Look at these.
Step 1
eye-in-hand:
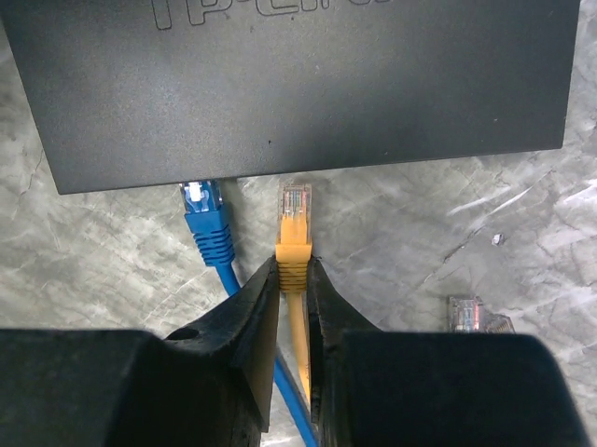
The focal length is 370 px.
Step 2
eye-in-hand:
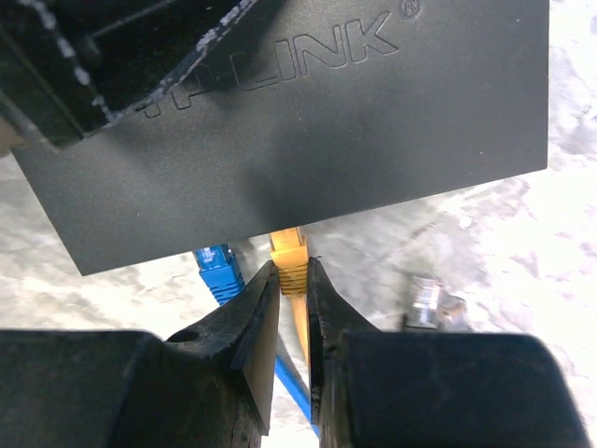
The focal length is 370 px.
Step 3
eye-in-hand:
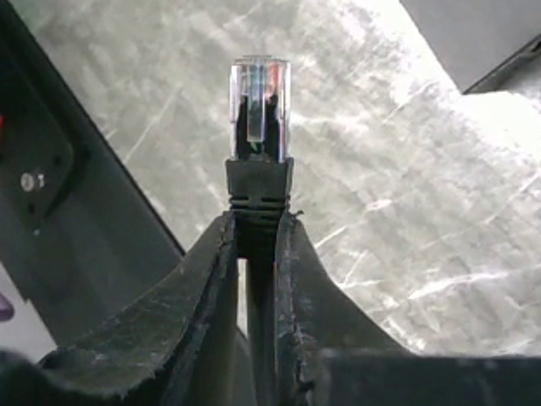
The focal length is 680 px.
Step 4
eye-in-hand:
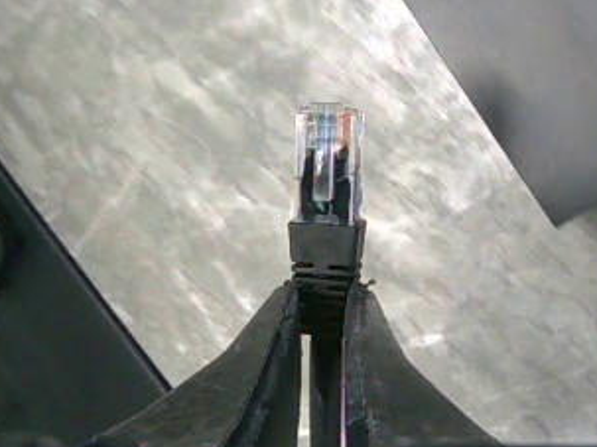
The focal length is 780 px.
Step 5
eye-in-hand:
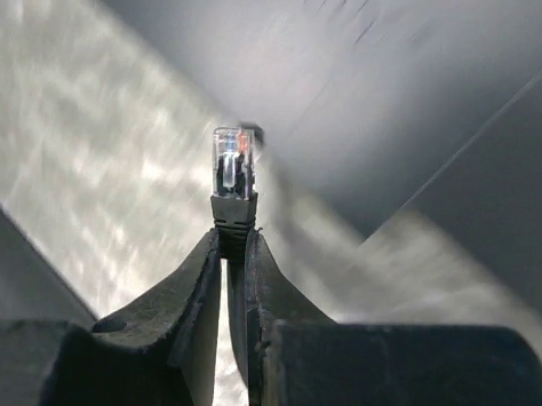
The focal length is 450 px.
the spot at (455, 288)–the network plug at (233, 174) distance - 8.3 cm
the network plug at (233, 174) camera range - 13.9 cm
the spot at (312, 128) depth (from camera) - 15.6 cm
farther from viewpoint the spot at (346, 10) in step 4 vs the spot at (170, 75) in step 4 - the spot at (170, 75) in step 4
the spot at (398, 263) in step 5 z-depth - 15.9 cm
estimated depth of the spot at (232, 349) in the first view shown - 6.4 cm
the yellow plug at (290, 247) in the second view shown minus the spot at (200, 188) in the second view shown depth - 2.0 cm
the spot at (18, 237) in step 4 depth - 31.3 cm
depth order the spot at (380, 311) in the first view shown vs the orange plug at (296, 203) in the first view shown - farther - the spot at (380, 311) in the first view shown
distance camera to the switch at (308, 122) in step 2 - 10.8 cm
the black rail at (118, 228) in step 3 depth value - 35.7 cm
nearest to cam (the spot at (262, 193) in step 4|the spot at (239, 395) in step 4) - the spot at (239, 395) in step 4
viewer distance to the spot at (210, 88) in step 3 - 30.6 cm
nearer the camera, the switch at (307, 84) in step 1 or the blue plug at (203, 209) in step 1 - the switch
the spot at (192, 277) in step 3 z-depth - 10.7 cm
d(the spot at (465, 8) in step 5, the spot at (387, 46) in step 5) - 2.3 cm
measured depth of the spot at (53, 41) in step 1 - 10.4 cm
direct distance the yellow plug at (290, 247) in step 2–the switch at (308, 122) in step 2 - 4.9 cm
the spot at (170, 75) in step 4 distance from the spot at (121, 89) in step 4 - 2.4 cm
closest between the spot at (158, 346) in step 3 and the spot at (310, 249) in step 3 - the spot at (158, 346) in step 3
